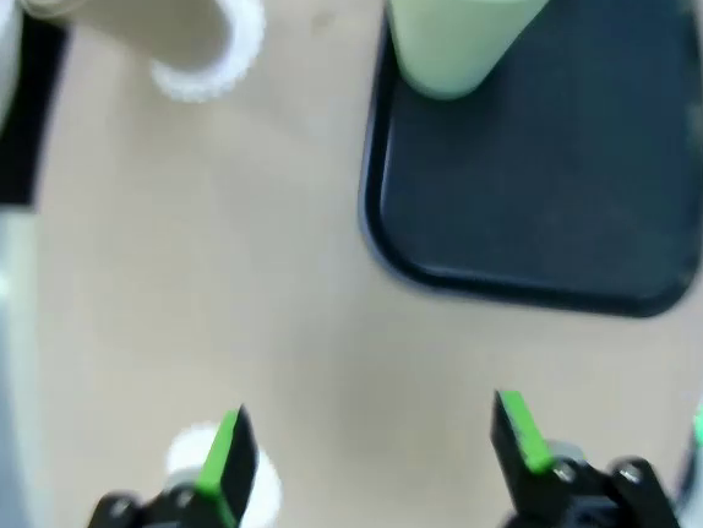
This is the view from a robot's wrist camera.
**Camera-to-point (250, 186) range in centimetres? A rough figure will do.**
31 cm

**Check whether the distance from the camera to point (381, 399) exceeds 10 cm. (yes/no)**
yes

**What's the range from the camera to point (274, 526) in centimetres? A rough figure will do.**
32 cm

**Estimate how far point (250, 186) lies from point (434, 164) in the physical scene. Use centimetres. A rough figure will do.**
13 cm

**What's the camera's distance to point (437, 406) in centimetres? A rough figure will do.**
30 cm

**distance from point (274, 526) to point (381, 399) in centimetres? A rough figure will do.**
15 cm

